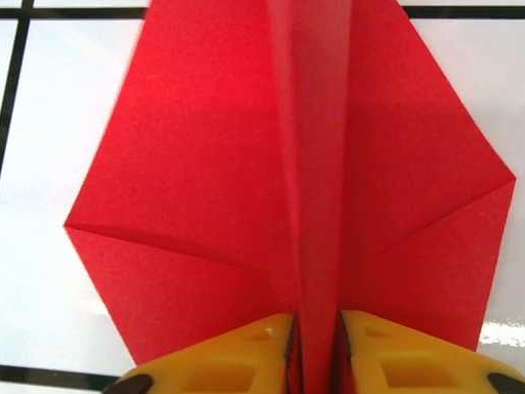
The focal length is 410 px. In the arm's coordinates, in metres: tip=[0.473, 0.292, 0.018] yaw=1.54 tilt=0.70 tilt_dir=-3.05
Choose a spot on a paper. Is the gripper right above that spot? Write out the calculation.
Paper: pixel (345, 143)
Spot straight below the gripper: (318, 333)
Offset right in the picture: about 0.008 m
Offset up in the picture: about 0.043 m
Picture right, in the arm's axes = (cos(yaw), sin(yaw)) = (cos(1.54), sin(1.54)) = (0.031, 1.000)
Picture up, in the arm's axes = (-sin(yaw), cos(yaw)) = (-1.000, 0.031)
Move = offset right * picture right + offset up * picture up = 0.008 * (0.031, 1.000) + 0.043 * (-1.000, 0.031) = (-0.043, 0.009) m
Target = tip + move = (0.473, 0.292) + (-0.043, 0.009) = (0.430, 0.301) m
Length of the move = sqrt((-0.043)^2 + 0.009^2) = 0.044 m
Lined up (within 0.02 m)? 0.044 >= 0.02, so no
